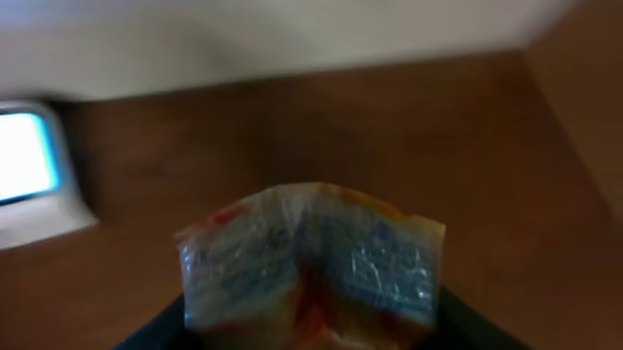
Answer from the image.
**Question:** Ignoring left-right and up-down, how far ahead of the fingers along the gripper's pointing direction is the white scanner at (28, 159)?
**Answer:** Around 0.195 metres.

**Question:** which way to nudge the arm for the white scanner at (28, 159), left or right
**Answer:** Left.

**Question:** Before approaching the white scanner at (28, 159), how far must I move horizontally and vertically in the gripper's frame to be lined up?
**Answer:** 0.261 metres to the left / 0.037 metres down.

